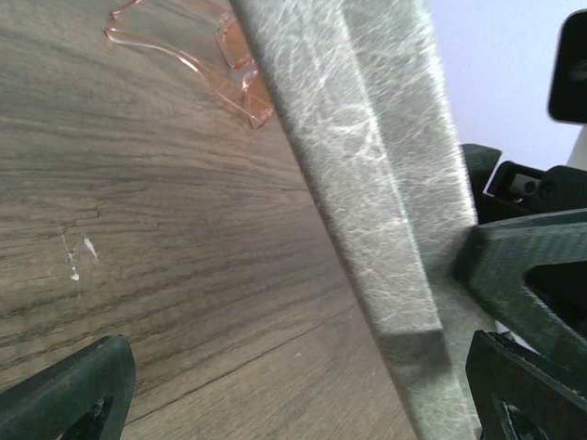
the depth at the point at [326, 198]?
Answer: About 7.8 centimetres.
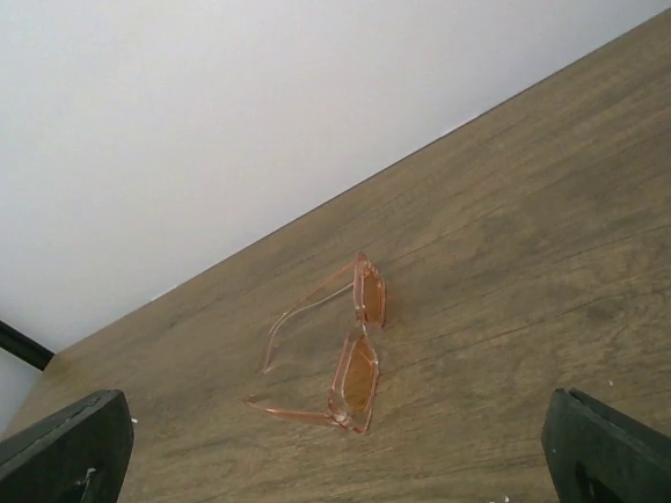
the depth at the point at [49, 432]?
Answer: About 7.4 centimetres.
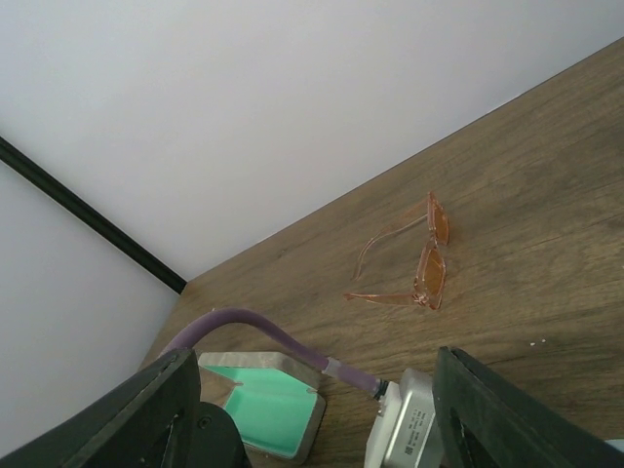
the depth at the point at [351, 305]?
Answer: About 47.7 centimetres.
